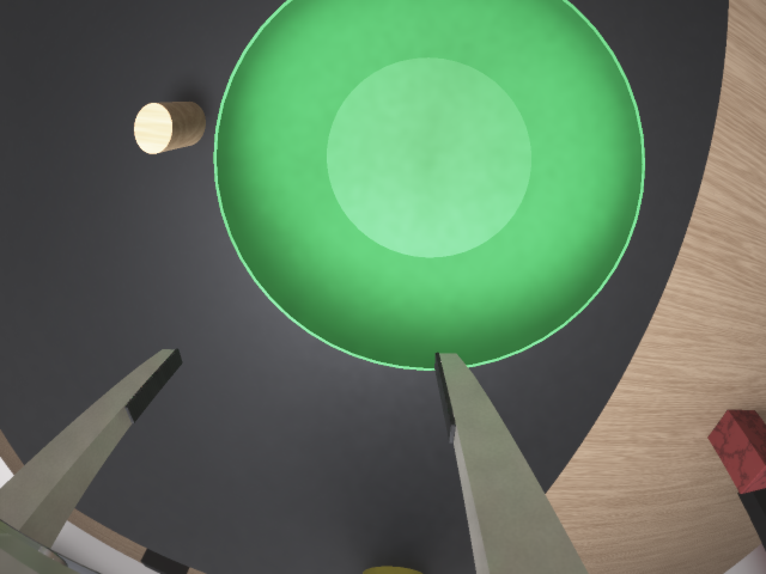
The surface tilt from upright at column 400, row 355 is 6 deg.
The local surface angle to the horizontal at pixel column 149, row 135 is 0 deg.
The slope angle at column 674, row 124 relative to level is 0 deg.
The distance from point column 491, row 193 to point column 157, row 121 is 7.1 inches.
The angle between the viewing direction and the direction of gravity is 27 deg.
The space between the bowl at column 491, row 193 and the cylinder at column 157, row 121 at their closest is 1.7 inches.
